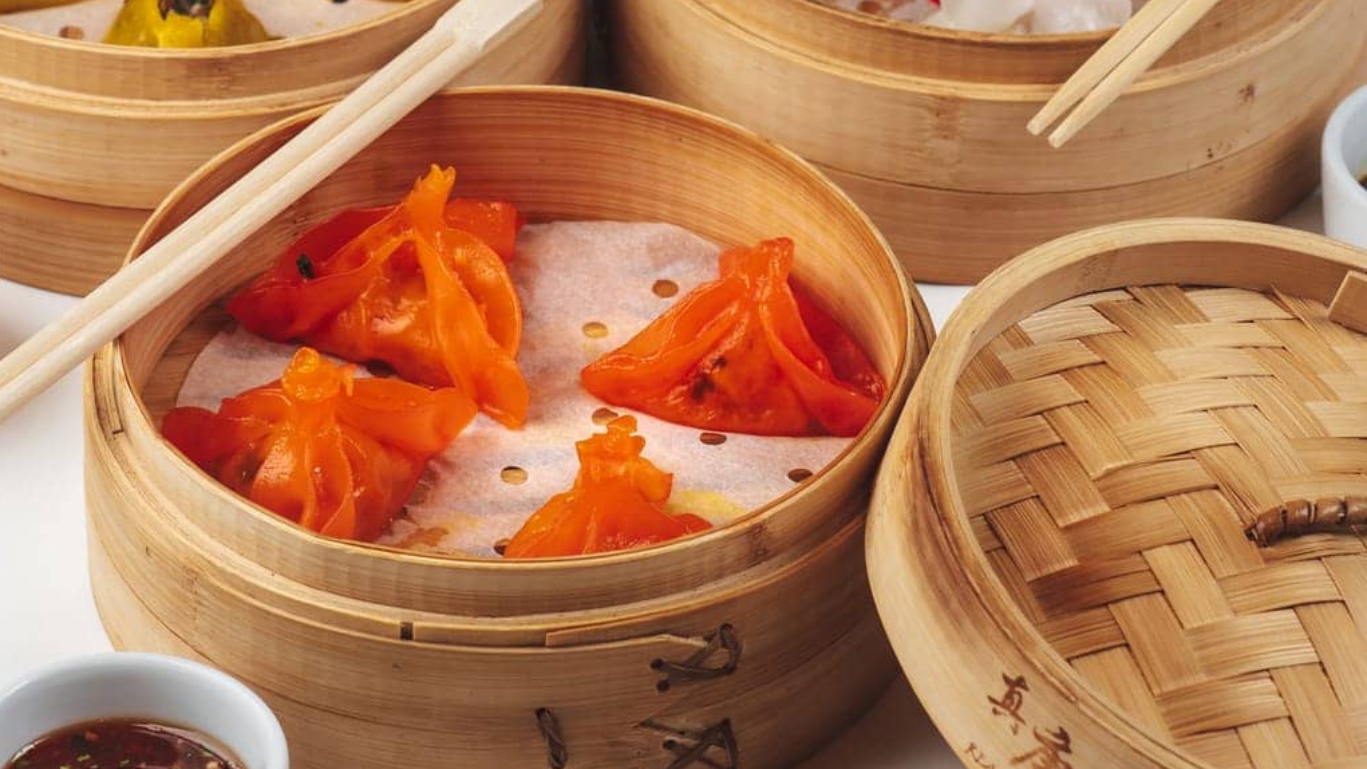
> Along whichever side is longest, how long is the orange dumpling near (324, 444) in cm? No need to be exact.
6 cm.
